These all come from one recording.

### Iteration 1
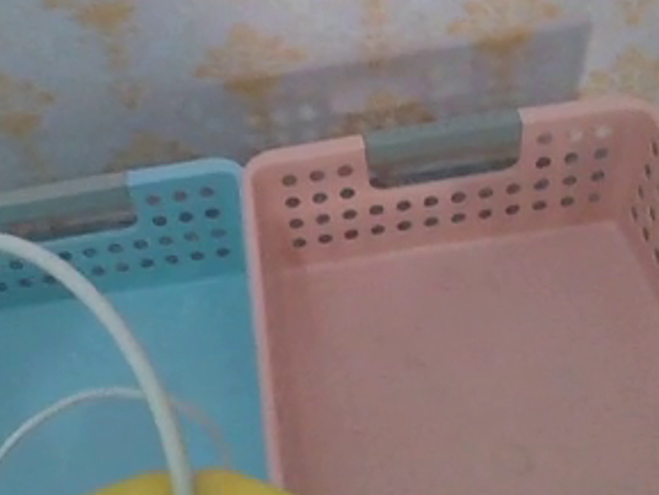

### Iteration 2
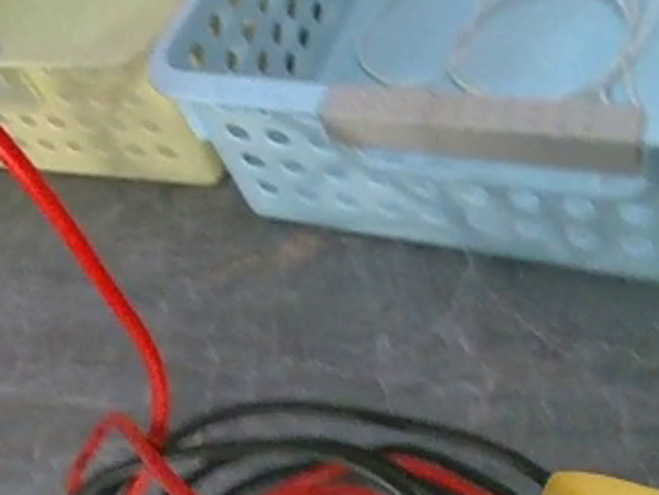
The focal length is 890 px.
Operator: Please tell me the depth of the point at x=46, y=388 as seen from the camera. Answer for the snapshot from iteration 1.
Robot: 480 millimetres
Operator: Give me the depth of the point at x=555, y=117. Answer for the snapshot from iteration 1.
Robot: 467 millimetres

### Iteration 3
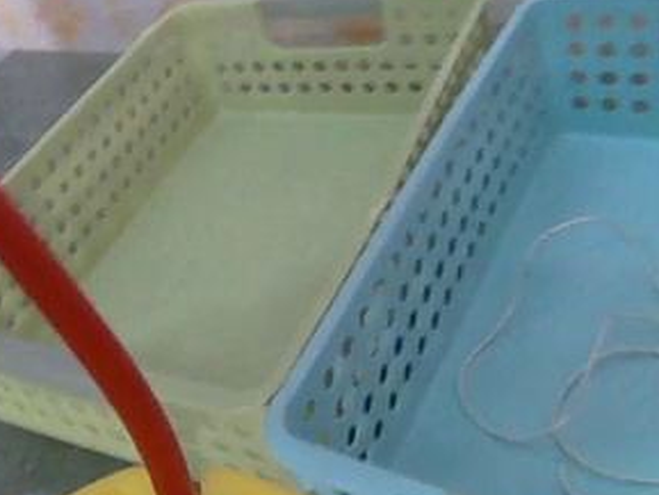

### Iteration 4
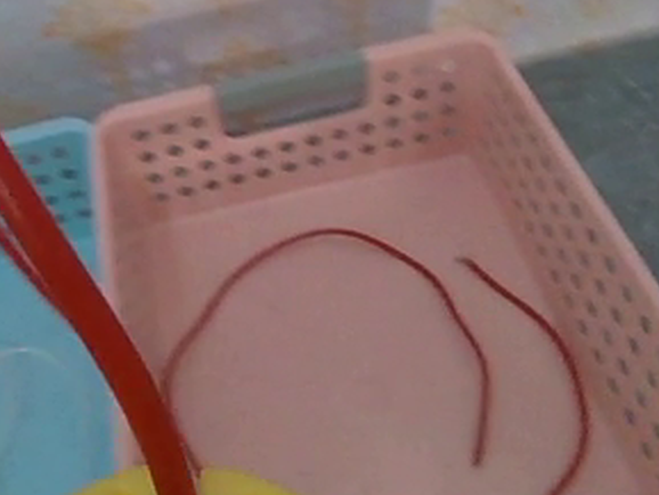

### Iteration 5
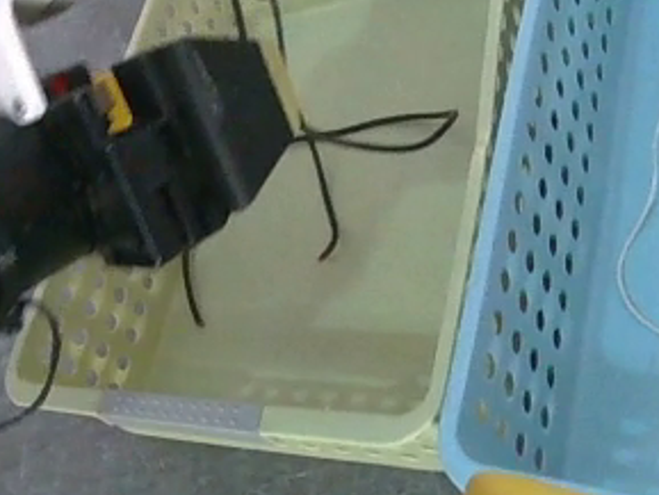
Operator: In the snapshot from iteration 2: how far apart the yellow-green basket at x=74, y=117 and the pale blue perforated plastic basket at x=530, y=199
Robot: 170 millimetres
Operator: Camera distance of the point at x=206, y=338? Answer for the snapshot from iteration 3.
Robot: 445 millimetres
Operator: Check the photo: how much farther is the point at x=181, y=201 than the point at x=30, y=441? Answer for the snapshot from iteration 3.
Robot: 114 millimetres
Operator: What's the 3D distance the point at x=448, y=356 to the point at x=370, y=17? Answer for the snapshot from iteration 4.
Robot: 203 millimetres
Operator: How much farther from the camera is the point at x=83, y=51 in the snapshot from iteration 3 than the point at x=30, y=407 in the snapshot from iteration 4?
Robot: 313 millimetres
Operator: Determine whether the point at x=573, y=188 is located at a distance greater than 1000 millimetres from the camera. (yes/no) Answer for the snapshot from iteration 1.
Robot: no
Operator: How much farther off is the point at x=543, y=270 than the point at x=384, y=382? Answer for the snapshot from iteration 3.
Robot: 71 millimetres
